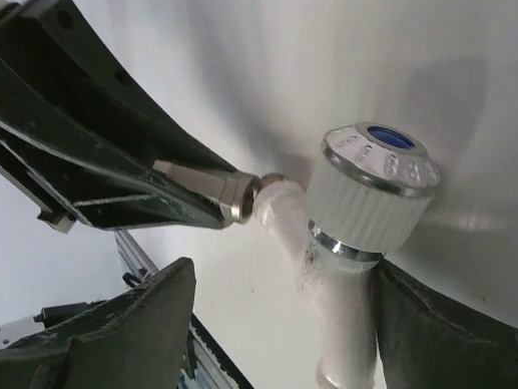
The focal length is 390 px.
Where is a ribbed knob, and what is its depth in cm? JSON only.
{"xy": [375, 177], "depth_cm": 10.5}
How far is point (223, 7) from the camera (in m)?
0.218
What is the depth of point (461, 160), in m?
0.121
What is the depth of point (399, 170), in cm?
10.8
